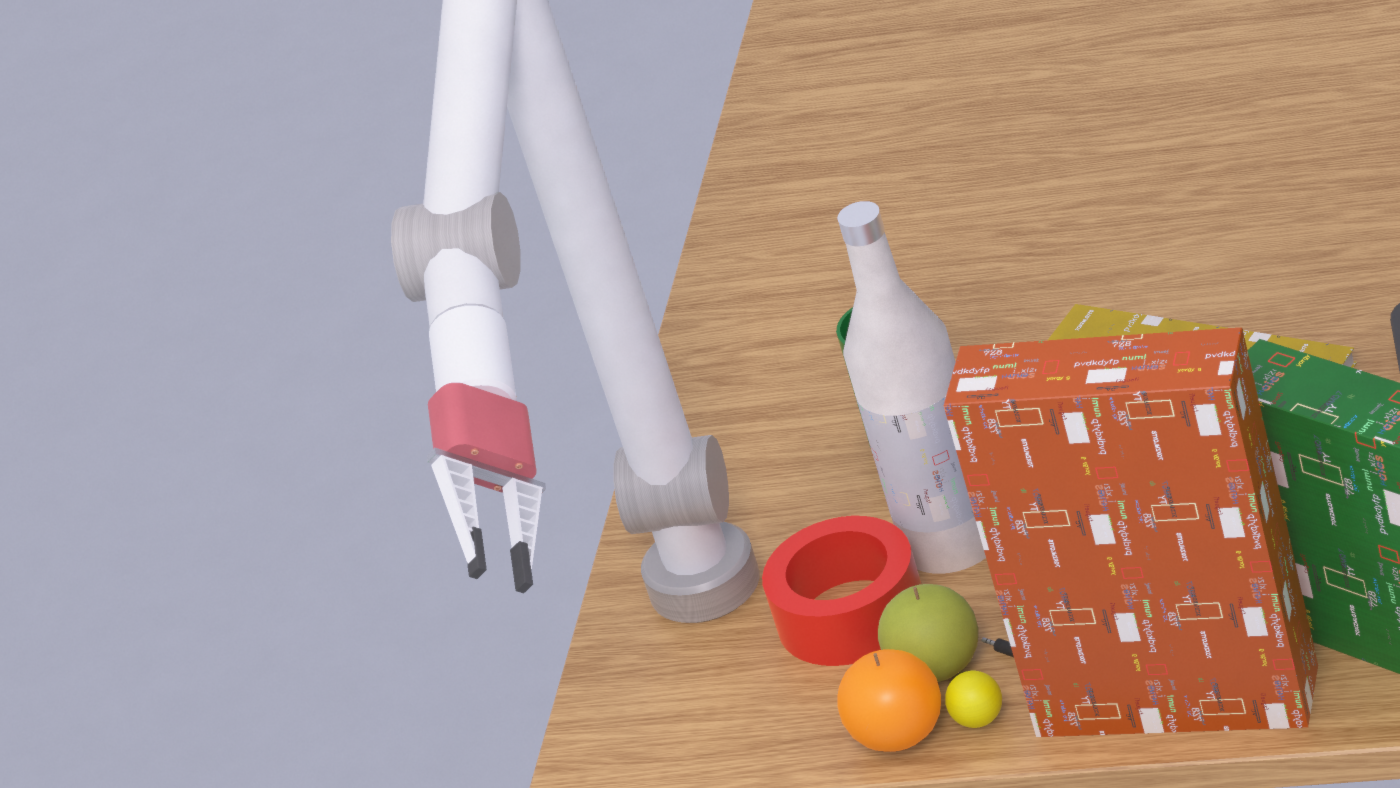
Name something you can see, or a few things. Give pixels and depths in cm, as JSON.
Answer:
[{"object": "bottle", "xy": [906, 400], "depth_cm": 302.5}]

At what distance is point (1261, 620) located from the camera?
2839mm

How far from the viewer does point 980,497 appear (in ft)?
9.266

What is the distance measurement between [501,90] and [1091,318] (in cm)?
65.6

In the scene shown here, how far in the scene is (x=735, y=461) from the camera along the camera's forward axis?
329.3 centimetres

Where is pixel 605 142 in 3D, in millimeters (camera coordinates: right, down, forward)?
(-121, -322, 5442)

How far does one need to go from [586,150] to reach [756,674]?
0.420 metres

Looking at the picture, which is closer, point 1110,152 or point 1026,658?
point 1026,658

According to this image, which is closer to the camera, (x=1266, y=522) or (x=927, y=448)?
(x=1266, y=522)

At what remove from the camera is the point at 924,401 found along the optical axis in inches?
119.25

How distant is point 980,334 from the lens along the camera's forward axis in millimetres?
3343

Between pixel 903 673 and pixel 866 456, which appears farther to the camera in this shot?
pixel 866 456

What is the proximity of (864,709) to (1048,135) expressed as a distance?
29.84 inches

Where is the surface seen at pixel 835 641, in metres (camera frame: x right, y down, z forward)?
(0.097, 0.178, 3.054)

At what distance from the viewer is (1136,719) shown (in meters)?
2.921

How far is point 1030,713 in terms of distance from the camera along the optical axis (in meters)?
2.940

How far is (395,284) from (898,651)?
7.924 feet

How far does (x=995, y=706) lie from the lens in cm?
295.8
